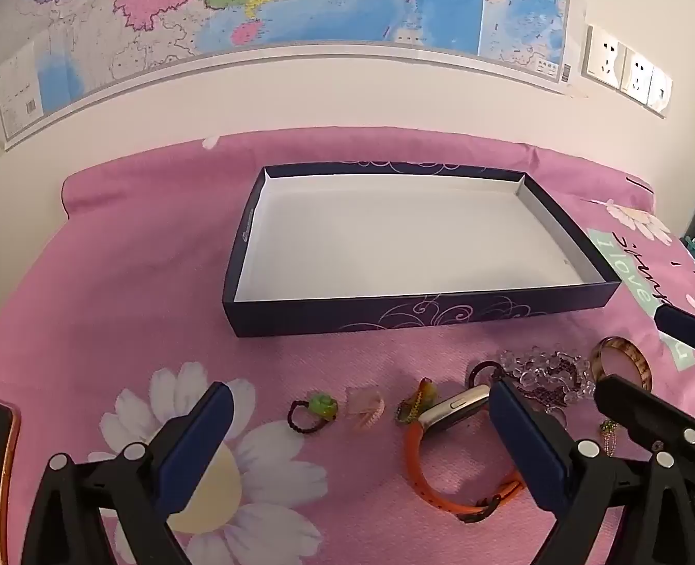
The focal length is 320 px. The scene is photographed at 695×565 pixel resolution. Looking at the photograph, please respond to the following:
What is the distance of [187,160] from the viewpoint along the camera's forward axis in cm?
34.5

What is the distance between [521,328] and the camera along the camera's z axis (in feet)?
0.64

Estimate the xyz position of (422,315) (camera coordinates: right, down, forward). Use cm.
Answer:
(4.5, 2.0, 18.7)

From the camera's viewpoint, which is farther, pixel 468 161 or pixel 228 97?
pixel 468 161

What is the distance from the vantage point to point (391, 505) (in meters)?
0.12

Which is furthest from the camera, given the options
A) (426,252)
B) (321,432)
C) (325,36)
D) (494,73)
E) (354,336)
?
(494,73)

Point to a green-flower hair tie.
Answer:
(313, 413)

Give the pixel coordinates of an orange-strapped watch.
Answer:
[453, 456]

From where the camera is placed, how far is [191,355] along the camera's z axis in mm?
177

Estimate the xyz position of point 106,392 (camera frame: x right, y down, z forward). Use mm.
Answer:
(-156, 68, 151)

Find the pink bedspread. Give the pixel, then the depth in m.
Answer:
(98, 296), 0.210 m

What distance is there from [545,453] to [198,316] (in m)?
0.21

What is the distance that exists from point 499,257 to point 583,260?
8.9 centimetres

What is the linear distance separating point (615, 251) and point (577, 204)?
0.324 feet

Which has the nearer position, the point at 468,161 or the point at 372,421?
the point at 372,421

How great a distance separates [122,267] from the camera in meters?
0.24

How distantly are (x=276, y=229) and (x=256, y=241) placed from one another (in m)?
0.02

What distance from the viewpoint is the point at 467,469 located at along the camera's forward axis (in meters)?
0.13

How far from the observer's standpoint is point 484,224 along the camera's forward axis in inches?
11.09

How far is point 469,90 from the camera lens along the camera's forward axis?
33.2 centimetres
